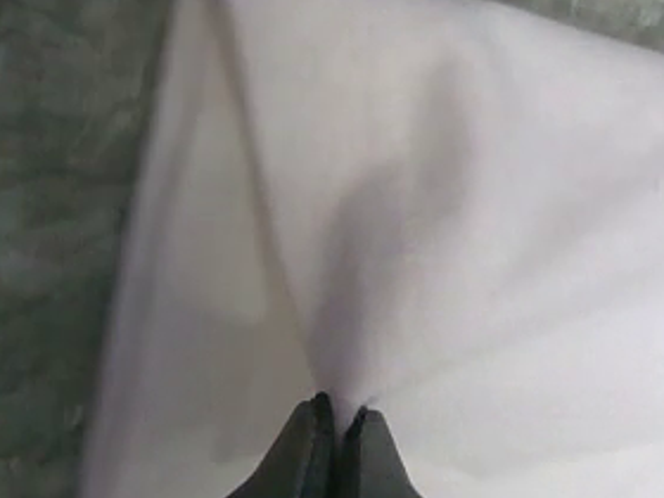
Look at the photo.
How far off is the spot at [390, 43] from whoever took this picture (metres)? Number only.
0.171
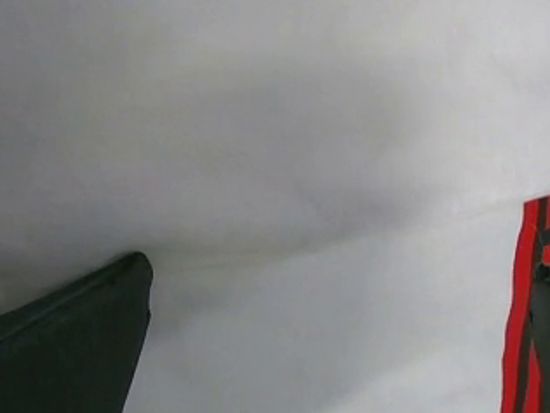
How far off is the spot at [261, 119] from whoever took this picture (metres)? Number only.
0.166
